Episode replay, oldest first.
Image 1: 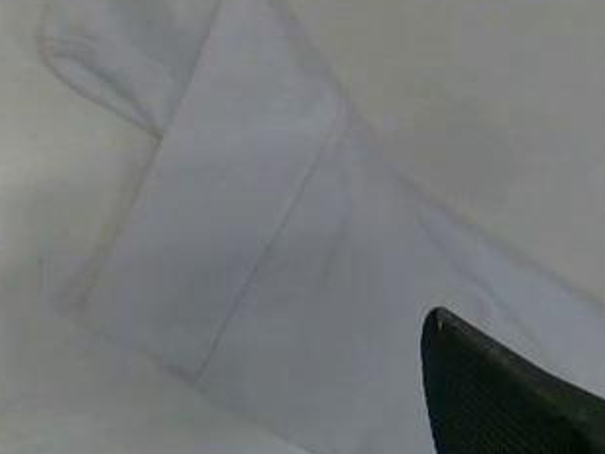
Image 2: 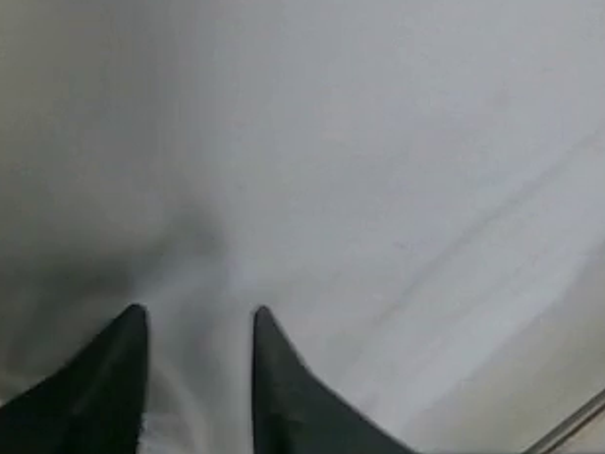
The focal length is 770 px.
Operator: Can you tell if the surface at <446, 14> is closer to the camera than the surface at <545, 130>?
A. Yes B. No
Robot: A
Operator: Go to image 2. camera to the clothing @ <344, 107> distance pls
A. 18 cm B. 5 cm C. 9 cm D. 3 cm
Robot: A
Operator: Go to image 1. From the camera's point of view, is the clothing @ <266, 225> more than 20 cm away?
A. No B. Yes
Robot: B
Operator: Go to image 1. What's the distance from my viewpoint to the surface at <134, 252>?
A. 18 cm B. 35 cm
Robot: B
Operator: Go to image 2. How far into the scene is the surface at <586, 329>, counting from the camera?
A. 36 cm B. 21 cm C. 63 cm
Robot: A
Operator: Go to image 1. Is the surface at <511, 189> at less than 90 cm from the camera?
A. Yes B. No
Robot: A
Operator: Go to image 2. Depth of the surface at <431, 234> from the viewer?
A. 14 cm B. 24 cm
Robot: B
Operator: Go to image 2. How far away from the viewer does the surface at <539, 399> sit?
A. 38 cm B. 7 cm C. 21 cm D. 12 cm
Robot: A
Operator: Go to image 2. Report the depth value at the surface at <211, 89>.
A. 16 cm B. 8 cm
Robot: A
